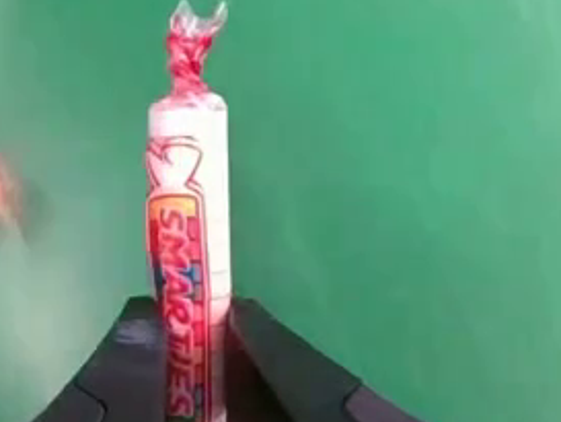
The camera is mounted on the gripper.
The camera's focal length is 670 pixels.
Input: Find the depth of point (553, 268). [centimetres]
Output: Estimated at 16.3 centimetres.
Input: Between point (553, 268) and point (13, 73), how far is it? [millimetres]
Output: Close to 133 millimetres.
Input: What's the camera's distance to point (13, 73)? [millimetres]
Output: Around 152 millimetres.
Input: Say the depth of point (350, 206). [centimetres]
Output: The camera is 15.9 centimetres from point (350, 206).
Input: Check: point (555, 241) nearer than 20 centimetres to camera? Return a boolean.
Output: True
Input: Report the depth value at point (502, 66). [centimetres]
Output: About 17.3 centimetres.
